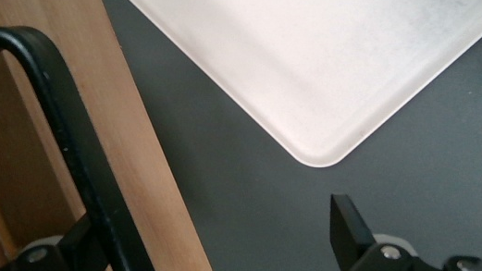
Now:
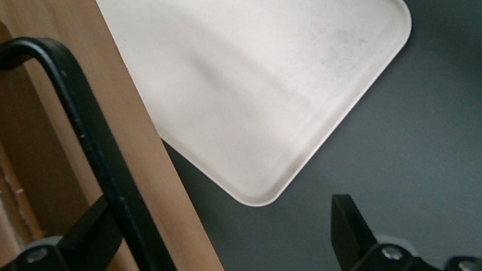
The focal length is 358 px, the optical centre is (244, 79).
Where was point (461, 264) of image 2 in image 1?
on the gripper
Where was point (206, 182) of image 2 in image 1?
[262, 138]
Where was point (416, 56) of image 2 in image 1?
out of view
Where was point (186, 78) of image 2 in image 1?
[255, 25]
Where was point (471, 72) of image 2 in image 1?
out of view
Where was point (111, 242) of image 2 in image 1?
on the gripper
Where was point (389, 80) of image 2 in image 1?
[480, 48]
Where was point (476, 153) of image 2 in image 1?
out of view
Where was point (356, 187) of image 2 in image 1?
[424, 156]
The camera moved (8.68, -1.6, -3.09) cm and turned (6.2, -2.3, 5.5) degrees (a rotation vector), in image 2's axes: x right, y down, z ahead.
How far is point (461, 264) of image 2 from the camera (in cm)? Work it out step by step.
In image 1: it moves with the camera, so can't triangulate
Depth ≈ 9.0 cm
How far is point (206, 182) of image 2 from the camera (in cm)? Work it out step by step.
In image 1: (262, 138)
Lens distortion: small
Without the rotation = (262, 138) rotated by (-6.2, 2.3, -5.5) degrees = (285, 176)
Shift in x = 285 − 206 = 79 px
Pixels from centre = 285 − 244 = 41 px
Depth = (focal length × move right − pixels from centre × move ahead) ÷ shift = (358 × 8.68 − 41 × (-3.09)) ÷ 79 = (3107.44 − (-126.69)) ÷ 79 = 3234.13 ÷ 79 = 40.9 cm
